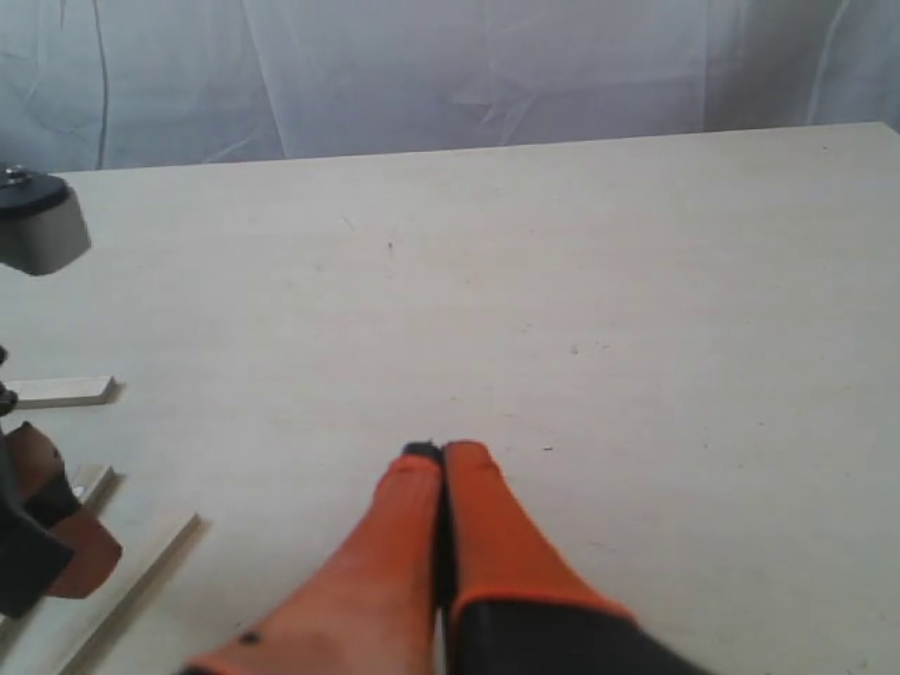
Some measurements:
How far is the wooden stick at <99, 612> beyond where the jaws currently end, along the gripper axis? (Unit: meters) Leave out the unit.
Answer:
0.134
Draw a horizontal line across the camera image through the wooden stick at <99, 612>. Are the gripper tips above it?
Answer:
yes
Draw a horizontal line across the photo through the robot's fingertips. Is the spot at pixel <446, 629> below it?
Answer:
yes
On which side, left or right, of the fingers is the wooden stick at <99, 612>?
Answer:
left
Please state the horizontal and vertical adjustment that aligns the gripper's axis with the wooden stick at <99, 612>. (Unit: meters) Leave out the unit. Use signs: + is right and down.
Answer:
(-0.147, 0.154)
